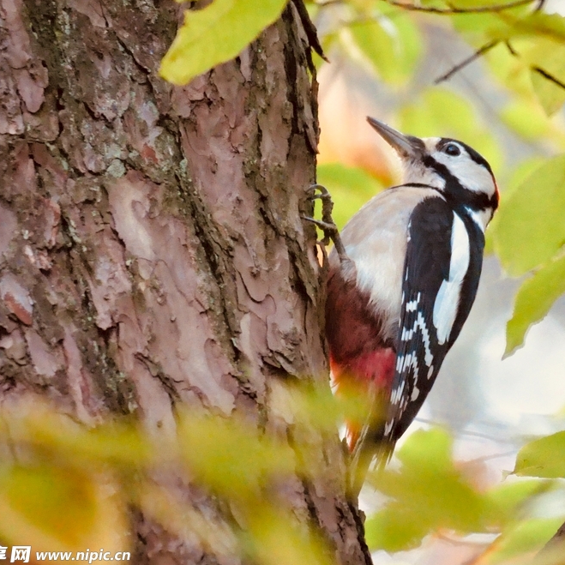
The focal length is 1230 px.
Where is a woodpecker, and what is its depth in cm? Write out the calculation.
Pixel: (404, 285)
Edges: (357, 486), (447, 138)
Span in the image = √((447 − 357)² + (486 − 138)²) = 359 px
Physical span ≈ 22.4 cm
Distance from the camera = focal length × physical span ÷ span in the image = 1230 × 22.4 ÷ 359 = 76.7 cm
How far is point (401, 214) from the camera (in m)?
0.789
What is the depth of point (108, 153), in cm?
54.9
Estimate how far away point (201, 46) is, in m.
0.439
